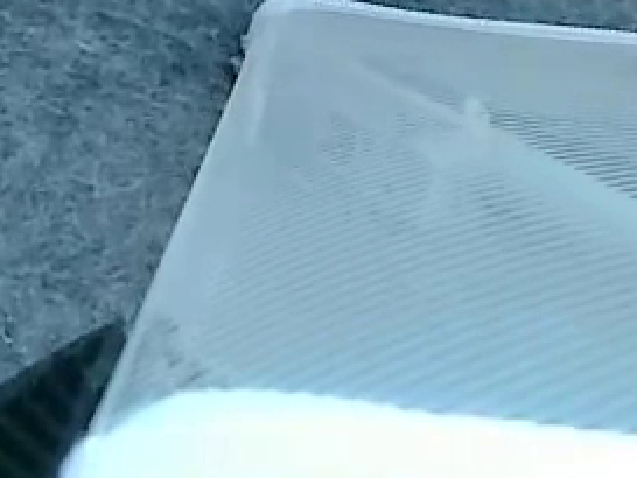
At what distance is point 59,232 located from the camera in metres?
0.26

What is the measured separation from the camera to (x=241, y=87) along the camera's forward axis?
0.27 meters

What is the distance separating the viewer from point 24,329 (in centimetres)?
26.0

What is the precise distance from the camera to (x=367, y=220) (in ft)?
0.84

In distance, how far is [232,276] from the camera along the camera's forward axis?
253 millimetres

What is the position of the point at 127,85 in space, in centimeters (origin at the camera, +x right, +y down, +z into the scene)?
(-4.9, -4.0, 26.9)

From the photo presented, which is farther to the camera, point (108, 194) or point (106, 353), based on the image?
point (108, 194)

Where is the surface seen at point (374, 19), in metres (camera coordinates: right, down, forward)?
(0.014, -0.056, 0.273)

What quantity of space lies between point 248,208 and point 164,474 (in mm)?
151

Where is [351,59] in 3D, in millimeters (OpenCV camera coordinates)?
(8, -45, 264)

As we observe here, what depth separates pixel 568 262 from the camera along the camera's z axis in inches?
10.29

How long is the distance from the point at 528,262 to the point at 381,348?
41mm

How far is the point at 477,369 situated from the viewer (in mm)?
251

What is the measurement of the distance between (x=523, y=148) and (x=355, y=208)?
4.3 cm

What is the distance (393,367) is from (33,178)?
0.333 ft

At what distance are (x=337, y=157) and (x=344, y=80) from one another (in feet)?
0.06

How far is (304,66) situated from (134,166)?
5.0cm

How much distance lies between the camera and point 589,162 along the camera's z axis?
0.27 metres

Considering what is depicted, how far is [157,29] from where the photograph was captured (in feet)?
0.89
